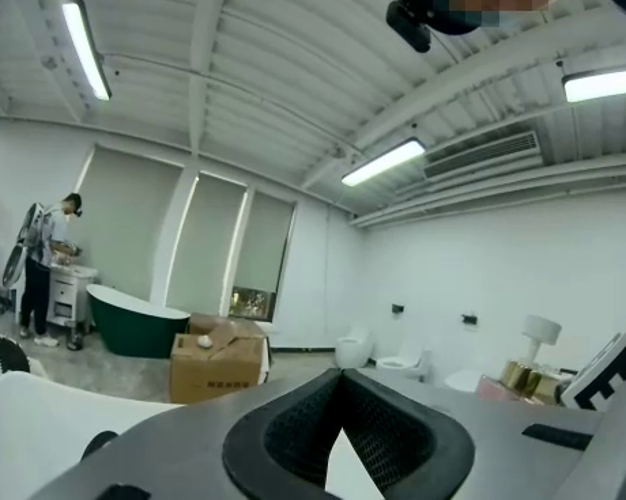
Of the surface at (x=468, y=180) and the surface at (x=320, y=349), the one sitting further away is the surface at (x=320, y=349).
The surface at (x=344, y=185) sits 3.20 meters from the camera.
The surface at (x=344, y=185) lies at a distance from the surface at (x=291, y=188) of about 0.91 meters.
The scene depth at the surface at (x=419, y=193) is 2.56 meters.
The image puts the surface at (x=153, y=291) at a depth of 2.40 meters.
